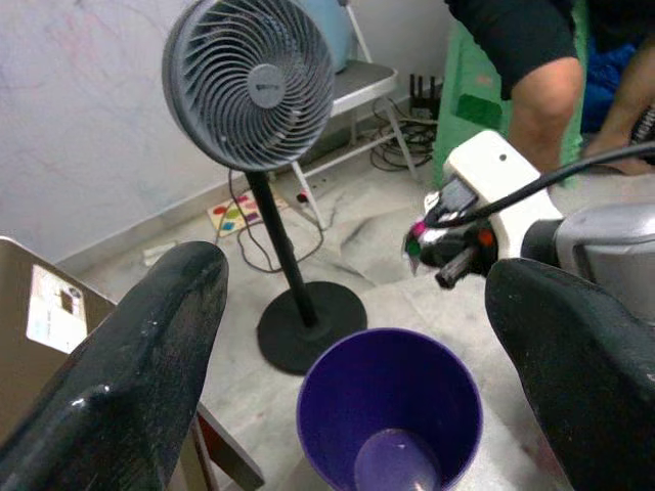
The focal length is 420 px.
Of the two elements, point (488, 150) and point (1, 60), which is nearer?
point (488, 150)

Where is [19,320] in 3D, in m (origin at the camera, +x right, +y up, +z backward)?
(-0.222, -0.054, -0.294)

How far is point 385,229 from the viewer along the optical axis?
1308mm

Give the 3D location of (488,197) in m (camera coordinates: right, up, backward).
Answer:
(0.099, 0.029, -0.258)

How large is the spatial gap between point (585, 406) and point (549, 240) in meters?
0.212

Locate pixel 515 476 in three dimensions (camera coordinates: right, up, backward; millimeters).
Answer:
(348, -437, -775)

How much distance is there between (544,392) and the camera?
0.261 ft

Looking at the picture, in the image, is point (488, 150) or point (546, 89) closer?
point (488, 150)

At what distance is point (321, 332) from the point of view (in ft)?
3.407

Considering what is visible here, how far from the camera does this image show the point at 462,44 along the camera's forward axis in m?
1.160

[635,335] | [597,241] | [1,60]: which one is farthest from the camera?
[1,60]

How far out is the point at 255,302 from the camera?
1.169m

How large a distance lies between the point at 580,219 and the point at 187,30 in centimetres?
51.5

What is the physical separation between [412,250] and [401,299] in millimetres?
788

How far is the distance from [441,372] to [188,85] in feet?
1.913

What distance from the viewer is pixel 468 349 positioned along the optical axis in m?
0.973

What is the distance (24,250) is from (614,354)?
0.435 meters

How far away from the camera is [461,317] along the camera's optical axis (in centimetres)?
104.0

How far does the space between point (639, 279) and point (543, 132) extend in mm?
797

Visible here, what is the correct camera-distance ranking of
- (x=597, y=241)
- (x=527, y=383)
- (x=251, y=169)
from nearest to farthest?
1. (x=527, y=383)
2. (x=597, y=241)
3. (x=251, y=169)

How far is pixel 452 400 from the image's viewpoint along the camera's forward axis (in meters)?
0.680

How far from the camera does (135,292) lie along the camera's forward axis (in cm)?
7.1

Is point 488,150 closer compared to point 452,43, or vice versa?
point 488,150
